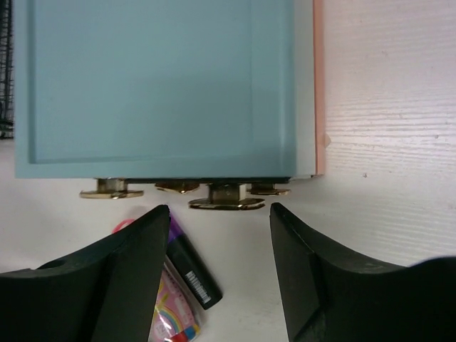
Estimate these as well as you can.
How far is the purple highlighter at x=184, y=258 displaced sideways from the gripper fingers? Tell me briefly.
=> Roughly 3.8 cm to the left for the purple highlighter at x=184, y=258.
How much approach distance remains between the fingertips and the purple highlighter at x=184, y=258? Tell me briefly.
=> Still 3.1 cm.
